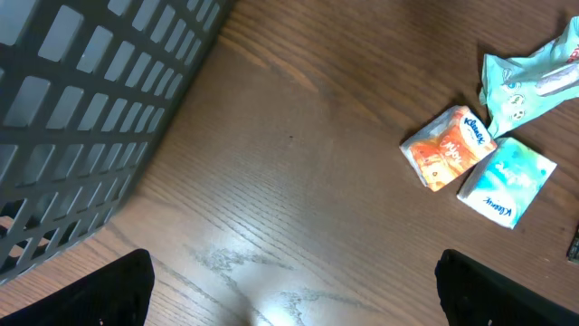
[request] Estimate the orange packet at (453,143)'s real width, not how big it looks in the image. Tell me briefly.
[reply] Probably around 7cm.
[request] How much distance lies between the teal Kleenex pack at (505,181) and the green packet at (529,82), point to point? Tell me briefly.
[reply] About 9cm apart.
